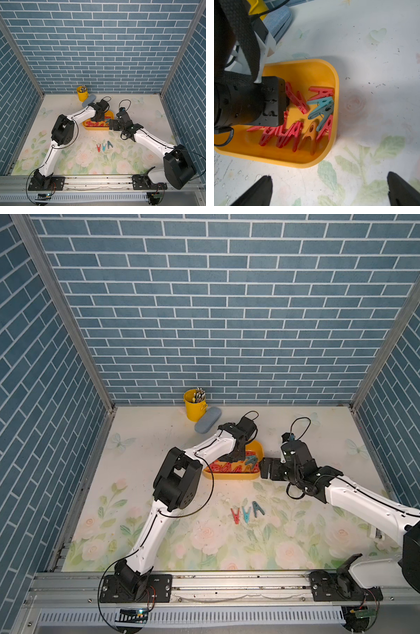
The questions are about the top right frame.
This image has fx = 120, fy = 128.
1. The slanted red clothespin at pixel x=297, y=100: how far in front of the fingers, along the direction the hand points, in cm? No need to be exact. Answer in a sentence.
Projected onto the approach axis, the distance from the fingertips to the slanted red clothespin at pixel x=297, y=100 comes to 17 centimeters.
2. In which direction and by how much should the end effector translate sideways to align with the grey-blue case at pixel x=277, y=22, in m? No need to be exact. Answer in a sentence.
Laterally, the grey-blue case at pixel x=277, y=22 lies away from the gripper tips by 0.13 meters to the left.
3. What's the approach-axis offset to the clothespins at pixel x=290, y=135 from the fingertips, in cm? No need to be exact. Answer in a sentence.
Counting only the direction the gripper points, the clothespins at pixel x=290, y=135 is ahead of the jaw tips by 14 centimeters.
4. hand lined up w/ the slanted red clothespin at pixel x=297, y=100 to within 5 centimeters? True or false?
false
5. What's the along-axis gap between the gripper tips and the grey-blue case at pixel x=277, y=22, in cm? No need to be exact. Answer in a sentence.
Moving straight along its axis, the tool tip reaches the level of the grey-blue case at pixel x=277, y=22 after 32 centimeters.
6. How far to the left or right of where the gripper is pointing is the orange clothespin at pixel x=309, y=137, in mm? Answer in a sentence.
To be in line with the orange clothespin at pixel x=309, y=137, the fingertips should slide 32 millimeters to the left.
